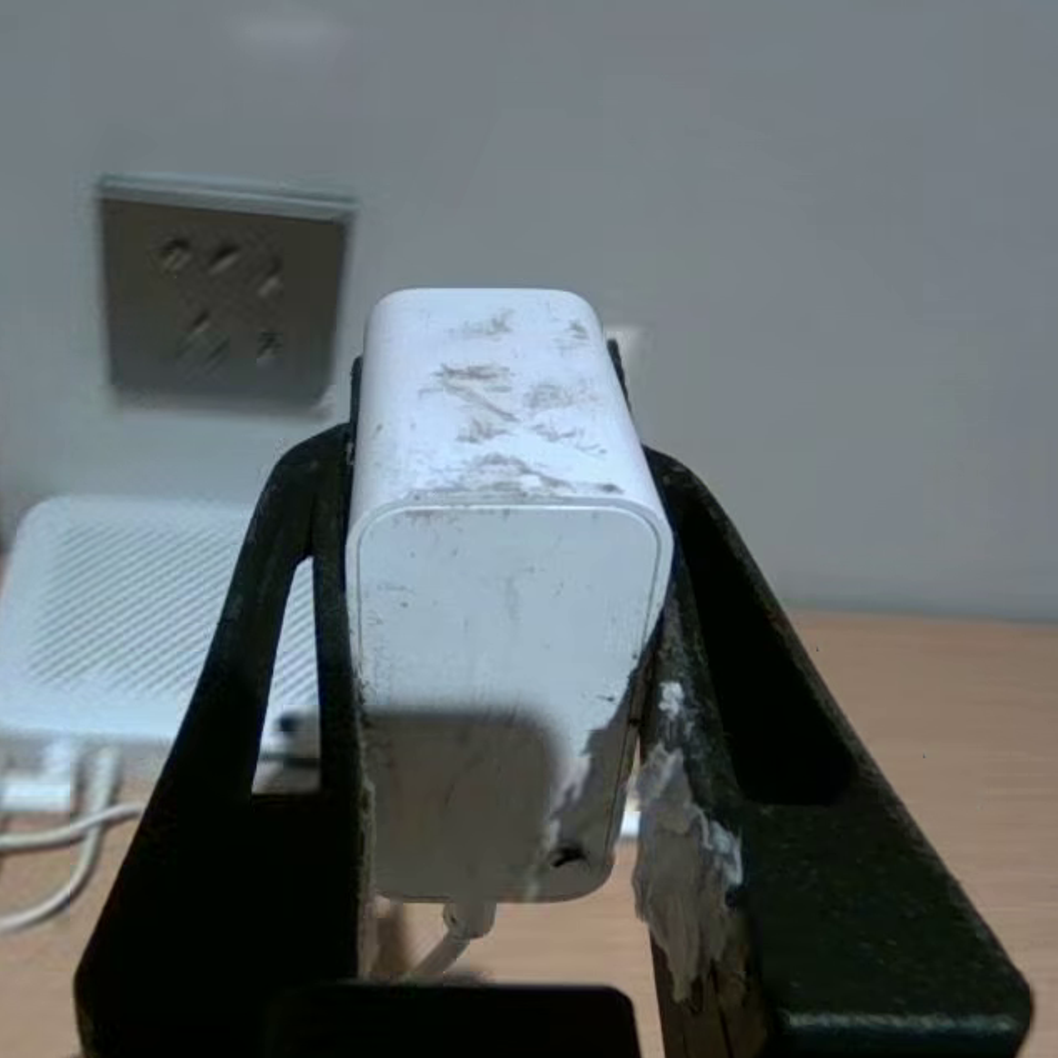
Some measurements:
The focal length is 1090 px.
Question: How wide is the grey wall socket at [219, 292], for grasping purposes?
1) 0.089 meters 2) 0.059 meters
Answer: 1

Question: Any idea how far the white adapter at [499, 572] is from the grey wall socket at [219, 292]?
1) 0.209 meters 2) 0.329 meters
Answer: 2

